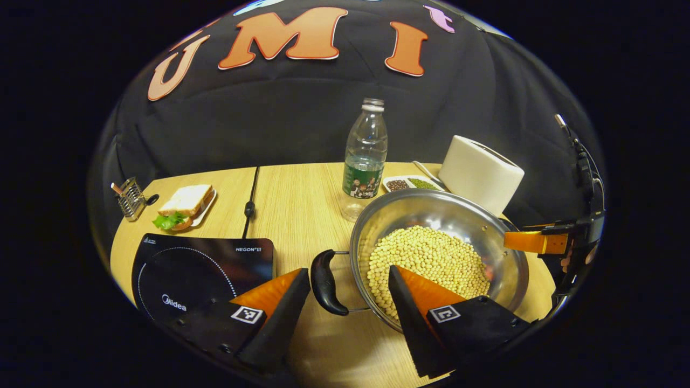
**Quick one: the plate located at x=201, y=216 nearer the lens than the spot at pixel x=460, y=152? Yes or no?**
Yes.

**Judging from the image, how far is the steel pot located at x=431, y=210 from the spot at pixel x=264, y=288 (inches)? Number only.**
11.3

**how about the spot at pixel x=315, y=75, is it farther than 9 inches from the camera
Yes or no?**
Yes.

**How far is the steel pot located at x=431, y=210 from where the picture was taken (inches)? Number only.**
11.1

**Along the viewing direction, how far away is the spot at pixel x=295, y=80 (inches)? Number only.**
14.5

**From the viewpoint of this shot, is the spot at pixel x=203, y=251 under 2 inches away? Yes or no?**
No.

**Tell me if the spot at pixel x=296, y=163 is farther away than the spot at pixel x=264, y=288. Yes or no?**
Yes.

